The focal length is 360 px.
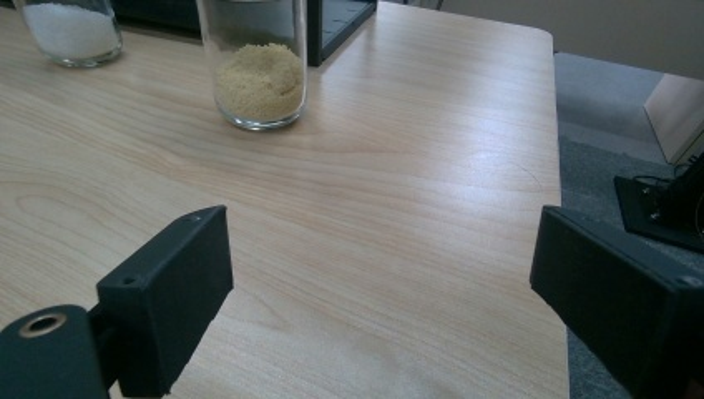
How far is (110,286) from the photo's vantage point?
60 mm

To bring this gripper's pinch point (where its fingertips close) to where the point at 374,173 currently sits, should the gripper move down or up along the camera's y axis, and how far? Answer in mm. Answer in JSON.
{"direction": "up", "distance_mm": 21}

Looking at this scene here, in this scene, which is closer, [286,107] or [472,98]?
[286,107]

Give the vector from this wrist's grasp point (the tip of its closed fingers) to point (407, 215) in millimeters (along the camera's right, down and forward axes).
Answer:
(20, 2, 74)

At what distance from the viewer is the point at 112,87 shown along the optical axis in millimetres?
267

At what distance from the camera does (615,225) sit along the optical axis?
1.14 metres

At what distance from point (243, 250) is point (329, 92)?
0.16m

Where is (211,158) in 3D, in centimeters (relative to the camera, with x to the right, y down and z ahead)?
(-8.1, -2.3, 21.0)

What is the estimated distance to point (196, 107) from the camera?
25.2 cm

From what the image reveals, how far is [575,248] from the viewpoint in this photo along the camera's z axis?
0.269 feet

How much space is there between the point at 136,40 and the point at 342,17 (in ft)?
0.67

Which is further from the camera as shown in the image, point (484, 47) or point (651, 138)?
point (651, 138)

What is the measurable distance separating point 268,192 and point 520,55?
32.0 cm

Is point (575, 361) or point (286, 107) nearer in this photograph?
point (286, 107)

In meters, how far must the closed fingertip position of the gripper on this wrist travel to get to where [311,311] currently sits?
0.05

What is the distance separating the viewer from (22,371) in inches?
1.91

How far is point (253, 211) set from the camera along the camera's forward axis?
0.592ft

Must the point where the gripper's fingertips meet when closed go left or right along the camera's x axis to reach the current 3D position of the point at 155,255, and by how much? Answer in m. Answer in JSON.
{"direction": "left", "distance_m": 0.047}

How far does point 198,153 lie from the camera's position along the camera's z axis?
213mm

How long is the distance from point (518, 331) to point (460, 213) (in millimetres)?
66

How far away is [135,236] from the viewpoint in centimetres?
16.4

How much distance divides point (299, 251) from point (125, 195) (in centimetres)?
9.7

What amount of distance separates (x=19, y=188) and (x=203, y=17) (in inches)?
5.09

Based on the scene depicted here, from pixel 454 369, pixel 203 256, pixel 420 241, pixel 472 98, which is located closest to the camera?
pixel 203 256

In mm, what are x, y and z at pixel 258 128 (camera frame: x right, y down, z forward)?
(-59, -44, 228)

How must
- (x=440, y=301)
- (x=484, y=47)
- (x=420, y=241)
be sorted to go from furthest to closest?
(x=484, y=47), (x=420, y=241), (x=440, y=301)

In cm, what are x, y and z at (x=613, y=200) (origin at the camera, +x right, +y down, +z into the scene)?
(90.0, 0.5, 122.9)
